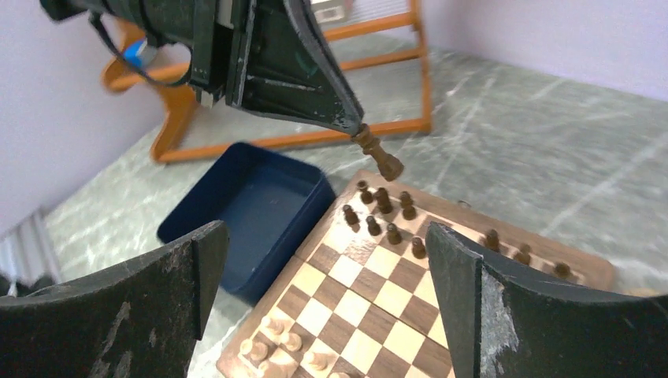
approach-axis distance from the gripper tips to the board near (x=354, y=279) = 3.2 inches
gripper lateral delta to the board near (x=354, y=279) = right: 0.8 inches
gripper advance to level with the blue tray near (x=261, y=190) = 9.9 inches
